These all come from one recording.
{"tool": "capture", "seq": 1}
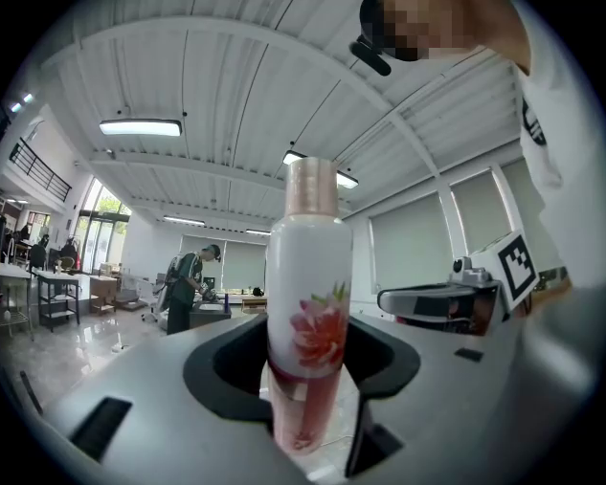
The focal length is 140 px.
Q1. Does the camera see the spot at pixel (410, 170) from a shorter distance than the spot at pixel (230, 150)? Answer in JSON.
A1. {"value": false}

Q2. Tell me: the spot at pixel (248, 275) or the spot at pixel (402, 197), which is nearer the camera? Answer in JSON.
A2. {"value": "spot at pixel (402, 197)"}

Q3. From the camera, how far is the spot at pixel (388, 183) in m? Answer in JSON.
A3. {"value_m": 2.53}

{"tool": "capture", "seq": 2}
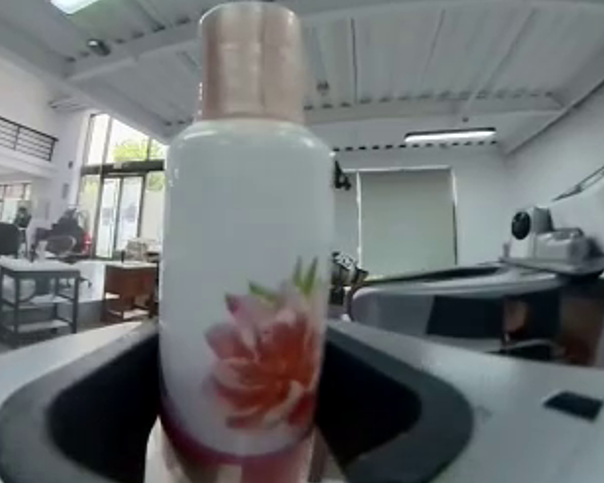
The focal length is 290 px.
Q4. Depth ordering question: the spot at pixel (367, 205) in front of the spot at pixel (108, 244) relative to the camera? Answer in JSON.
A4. {"value": false}

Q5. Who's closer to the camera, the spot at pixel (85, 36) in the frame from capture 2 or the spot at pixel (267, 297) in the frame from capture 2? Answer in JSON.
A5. {"value": "spot at pixel (267, 297) in the frame from capture 2"}

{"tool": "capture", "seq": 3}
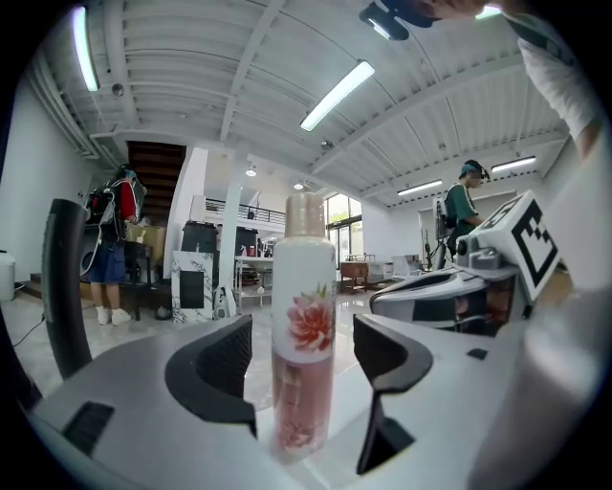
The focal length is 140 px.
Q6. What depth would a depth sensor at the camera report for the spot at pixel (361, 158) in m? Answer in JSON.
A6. {"value_m": 2.75}

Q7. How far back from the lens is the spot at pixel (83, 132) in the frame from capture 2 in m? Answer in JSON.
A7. {"value_m": 4.15}

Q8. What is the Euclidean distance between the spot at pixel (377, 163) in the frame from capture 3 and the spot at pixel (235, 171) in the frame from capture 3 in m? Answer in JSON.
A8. {"value_m": 3.00}

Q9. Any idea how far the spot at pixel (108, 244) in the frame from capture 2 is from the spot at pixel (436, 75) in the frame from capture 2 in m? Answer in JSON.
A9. {"value_m": 5.45}

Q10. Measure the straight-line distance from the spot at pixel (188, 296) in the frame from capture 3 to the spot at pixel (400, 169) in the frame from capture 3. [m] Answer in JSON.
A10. {"value_m": 4.68}

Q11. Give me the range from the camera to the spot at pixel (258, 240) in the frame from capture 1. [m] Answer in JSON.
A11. {"value_m": 5.99}

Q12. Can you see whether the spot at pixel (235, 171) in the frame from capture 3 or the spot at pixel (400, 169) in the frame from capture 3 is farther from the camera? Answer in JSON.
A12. {"value": "spot at pixel (400, 169) in the frame from capture 3"}

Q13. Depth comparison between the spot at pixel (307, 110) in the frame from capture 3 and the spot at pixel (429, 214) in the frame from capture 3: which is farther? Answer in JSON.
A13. {"value": "spot at pixel (429, 214) in the frame from capture 3"}

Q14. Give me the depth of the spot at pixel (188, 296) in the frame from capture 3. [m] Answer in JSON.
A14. {"value_m": 1.36}

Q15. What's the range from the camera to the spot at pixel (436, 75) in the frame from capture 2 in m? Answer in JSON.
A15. {"value_m": 2.90}

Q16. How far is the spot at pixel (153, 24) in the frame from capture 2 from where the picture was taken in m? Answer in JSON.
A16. {"value_m": 1.86}

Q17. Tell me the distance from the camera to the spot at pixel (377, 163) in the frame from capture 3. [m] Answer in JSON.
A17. {"value_m": 2.85}

